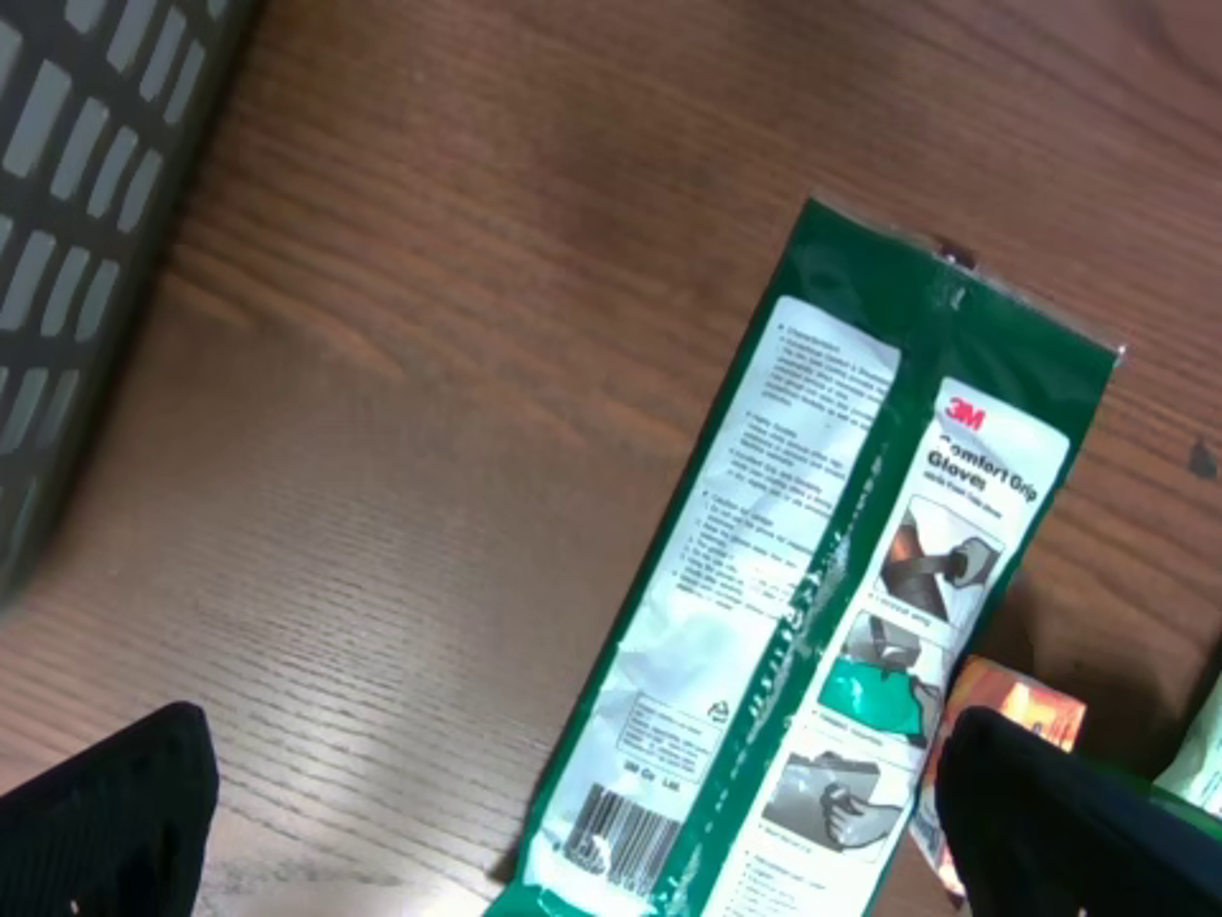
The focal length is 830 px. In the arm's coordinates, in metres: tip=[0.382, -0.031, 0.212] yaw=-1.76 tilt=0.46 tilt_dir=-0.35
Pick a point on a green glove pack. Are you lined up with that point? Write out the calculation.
Green glove pack: pixel (912, 393)
Spot straight below the gripper: (520, 544)
Gap right in the image ≈ 0.147 m
Gap up in the image ≈ 0.059 m
Image right, in the arm's axes = (cos(yaw), sin(yaw)) = (cos(-1.76), sin(-1.76)) = (-0.188, -0.982)
Image up, in the arm's axes = (-sin(yaw), cos(yaw)) = (0.982, -0.188)
Move = gap right · image right + gap up · image up = 0.147 · (-0.188, -0.982) + 0.059 · (0.982, -0.188) = (0.030, -0.155) m
New position = tip + move = (0.382, -0.031) + (0.030, -0.155) = (0.412, -0.186) m
Length of the move = √(0.030² + (-0.155)²) = 0.158 m
Lined up (within 0.02 m)? 0.158 ≥ 0.02, so no
